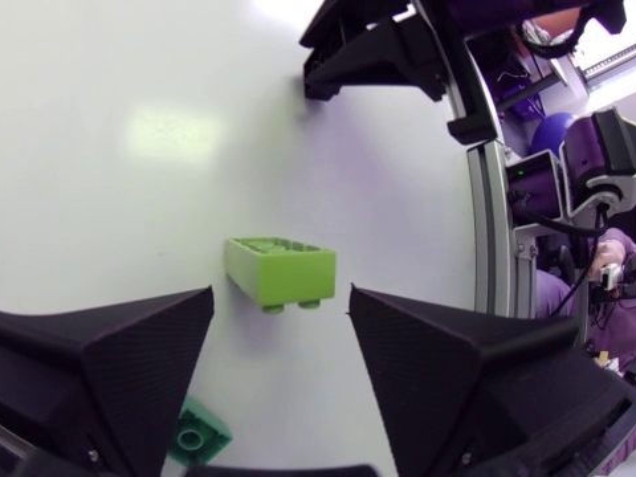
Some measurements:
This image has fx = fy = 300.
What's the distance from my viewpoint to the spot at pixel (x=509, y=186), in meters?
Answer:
0.252 m
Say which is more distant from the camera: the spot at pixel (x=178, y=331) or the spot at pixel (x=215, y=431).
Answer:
the spot at pixel (x=215, y=431)
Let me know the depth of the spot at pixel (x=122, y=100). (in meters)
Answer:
0.139 m
